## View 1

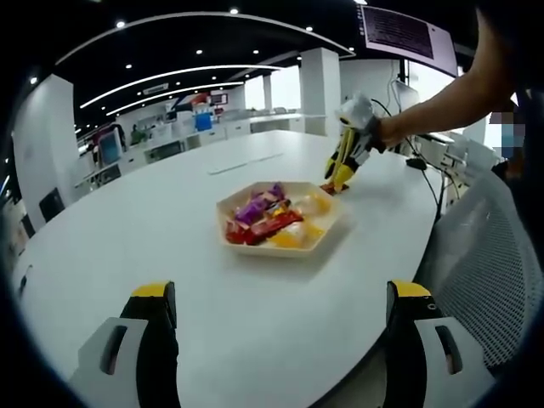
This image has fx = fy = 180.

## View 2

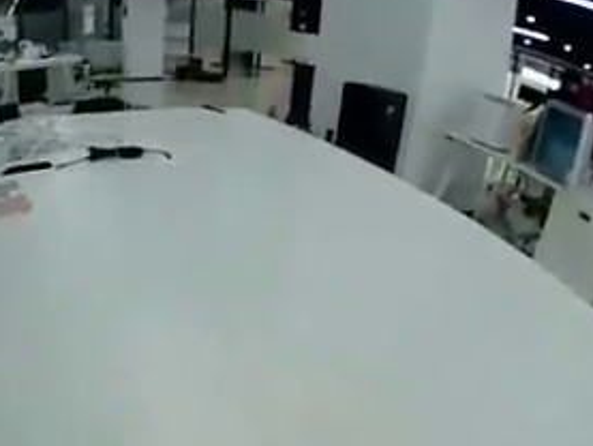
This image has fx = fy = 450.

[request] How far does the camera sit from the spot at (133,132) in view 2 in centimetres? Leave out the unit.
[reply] 132.5
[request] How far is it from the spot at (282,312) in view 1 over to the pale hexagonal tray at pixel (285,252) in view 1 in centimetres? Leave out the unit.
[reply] 7.6
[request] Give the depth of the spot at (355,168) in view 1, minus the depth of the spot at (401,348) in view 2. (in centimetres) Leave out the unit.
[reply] -20.7
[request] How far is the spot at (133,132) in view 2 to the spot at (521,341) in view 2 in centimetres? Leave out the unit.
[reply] 118.9
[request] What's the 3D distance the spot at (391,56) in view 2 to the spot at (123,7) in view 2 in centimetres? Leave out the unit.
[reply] 463.9
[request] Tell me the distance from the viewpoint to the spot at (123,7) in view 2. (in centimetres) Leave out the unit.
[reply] 570.9
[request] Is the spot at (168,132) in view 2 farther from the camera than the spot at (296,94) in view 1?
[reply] no
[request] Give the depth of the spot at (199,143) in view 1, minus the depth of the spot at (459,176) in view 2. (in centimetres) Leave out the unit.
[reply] -96.0
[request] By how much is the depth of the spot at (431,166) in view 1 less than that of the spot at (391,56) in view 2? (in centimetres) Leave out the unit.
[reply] 223.0
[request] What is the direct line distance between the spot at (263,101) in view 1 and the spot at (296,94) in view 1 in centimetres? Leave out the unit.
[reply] 133.9
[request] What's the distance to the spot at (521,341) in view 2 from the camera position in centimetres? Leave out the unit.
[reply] 62.5
